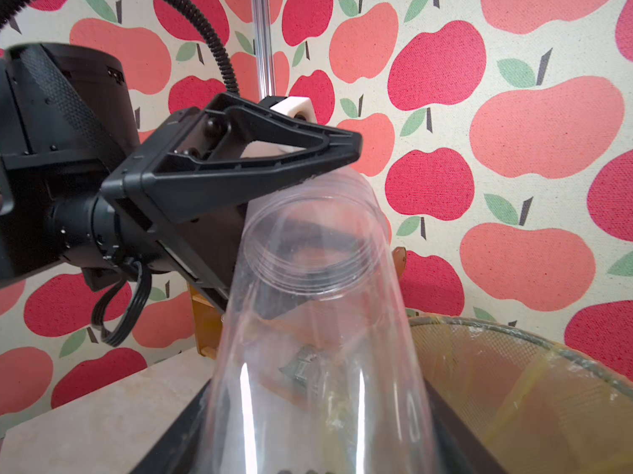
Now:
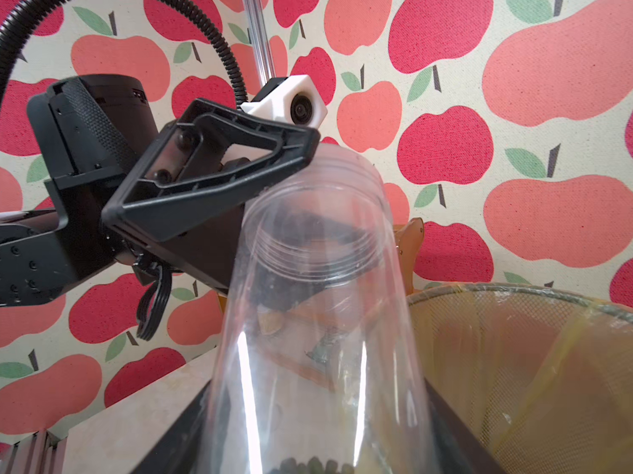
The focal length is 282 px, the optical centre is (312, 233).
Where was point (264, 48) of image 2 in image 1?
[268, 61]
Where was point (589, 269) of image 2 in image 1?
[548, 313]
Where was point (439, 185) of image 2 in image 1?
[421, 217]
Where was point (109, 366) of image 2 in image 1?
[62, 363]
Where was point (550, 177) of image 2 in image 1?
[521, 225]
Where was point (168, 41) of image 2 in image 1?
[173, 38]
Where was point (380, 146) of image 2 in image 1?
[370, 173]
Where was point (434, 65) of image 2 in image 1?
[428, 107]
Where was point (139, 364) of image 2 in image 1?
[95, 364]
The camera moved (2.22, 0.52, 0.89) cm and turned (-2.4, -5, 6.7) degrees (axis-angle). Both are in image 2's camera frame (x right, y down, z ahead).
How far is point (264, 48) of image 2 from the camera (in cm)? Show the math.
Match in image 1: (268, 61)
Lens distortion: small, but non-square pixels can throw off triangulation
Estimated depth: about 84.7 cm
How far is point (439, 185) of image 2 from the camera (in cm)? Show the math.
Match in image 1: (421, 217)
Lens distortion: small
Corrected for the turn = (421, 217) rotated by (2.4, 5, -6.7) degrees = (447, 190)
Parallax in x = 447 - 439 = 8 px, too small to triangulate
Estimated depth: about 57.0 cm
